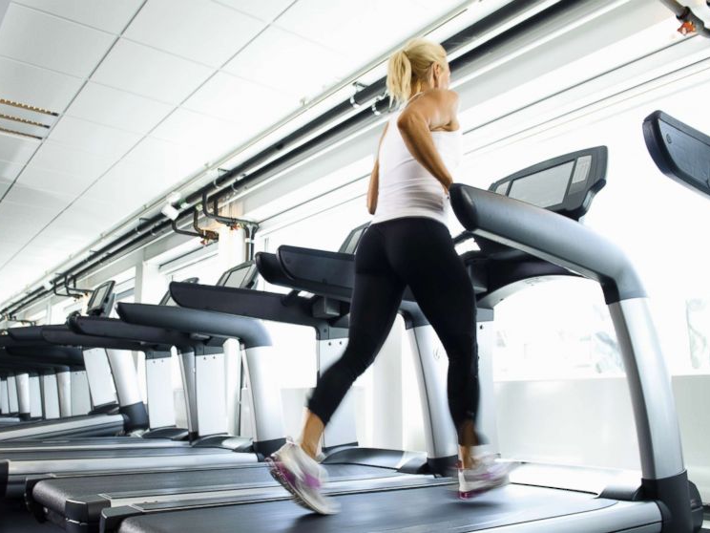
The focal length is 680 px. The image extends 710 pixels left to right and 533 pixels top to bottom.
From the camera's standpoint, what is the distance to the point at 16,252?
883cm

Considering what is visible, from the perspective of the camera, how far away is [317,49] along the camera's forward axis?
12.5 ft

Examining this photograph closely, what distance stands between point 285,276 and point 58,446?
89.8 inches

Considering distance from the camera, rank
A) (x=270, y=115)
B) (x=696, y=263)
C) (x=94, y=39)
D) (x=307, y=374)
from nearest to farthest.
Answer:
(x=696, y=263)
(x=94, y=39)
(x=270, y=115)
(x=307, y=374)

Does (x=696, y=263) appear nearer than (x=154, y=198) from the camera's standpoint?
Yes

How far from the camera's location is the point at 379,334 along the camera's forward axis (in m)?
1.71

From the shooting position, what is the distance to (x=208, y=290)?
9.28ft

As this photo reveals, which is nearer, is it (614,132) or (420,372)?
(420,372)

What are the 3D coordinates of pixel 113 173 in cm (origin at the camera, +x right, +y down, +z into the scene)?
(-209, -81, 580)

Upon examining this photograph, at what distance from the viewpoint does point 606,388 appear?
2.82 m

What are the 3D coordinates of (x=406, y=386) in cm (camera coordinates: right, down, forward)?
(30, 70, 398)

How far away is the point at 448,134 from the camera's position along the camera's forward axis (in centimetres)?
183

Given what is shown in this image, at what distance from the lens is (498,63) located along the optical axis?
12.1 feet

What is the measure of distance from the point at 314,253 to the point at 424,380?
0.68m

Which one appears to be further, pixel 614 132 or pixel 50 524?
pixel 614 132

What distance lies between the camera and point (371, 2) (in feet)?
11.0

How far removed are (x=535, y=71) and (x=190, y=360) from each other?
2.60 m

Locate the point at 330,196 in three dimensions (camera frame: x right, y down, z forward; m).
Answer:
(-0.20, -0.56, 5.42)

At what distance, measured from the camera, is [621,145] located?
3.51m

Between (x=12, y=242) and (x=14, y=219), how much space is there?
1183 mm

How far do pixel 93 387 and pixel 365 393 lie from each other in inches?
83.8

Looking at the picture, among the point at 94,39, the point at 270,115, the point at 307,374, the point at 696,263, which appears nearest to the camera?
the point at 696,263

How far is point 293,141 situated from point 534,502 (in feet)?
12.0
